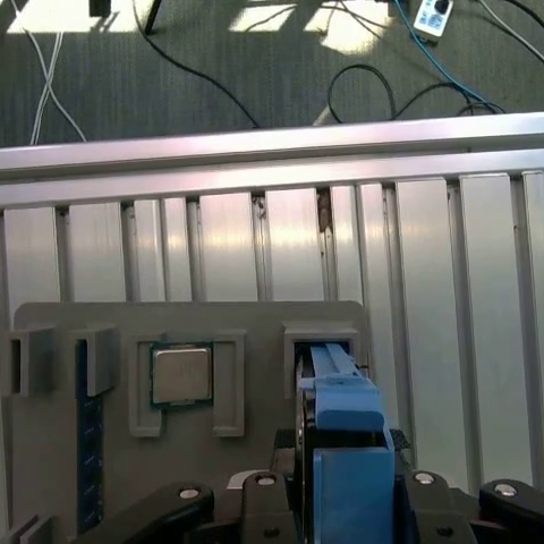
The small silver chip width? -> 0.032 m
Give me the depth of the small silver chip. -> It's 0.255 m away.
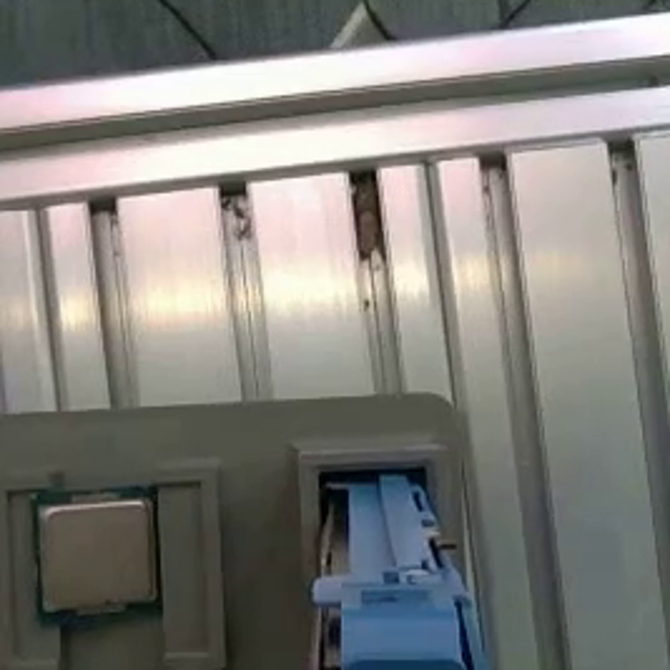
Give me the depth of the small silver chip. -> It's 0.283 m away.
